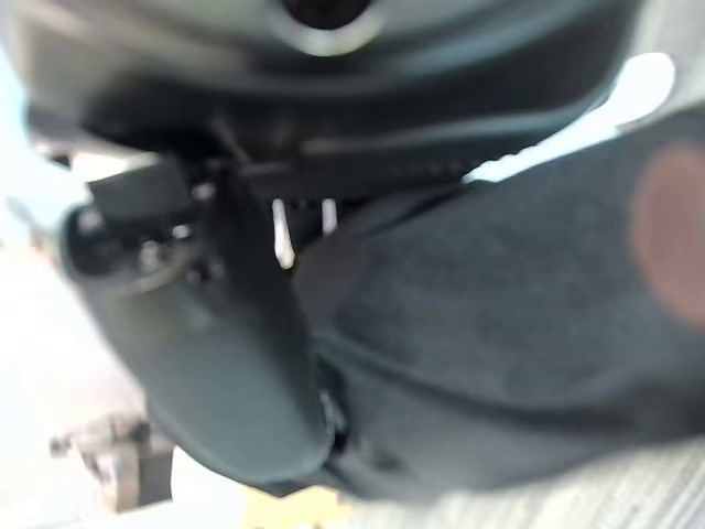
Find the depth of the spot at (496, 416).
It's 104 mm away.
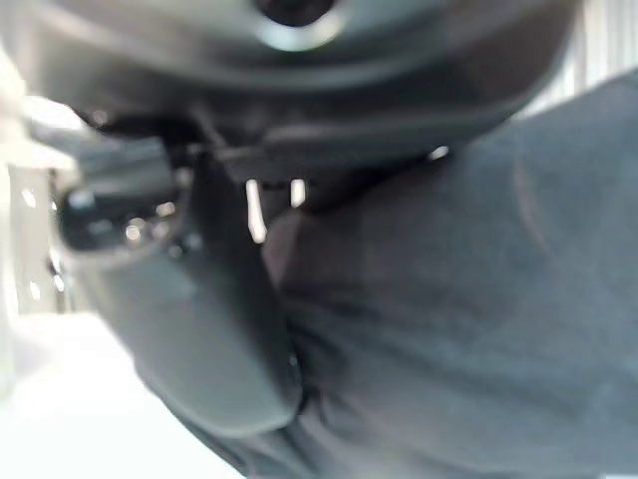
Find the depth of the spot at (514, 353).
It's 75 mm away.
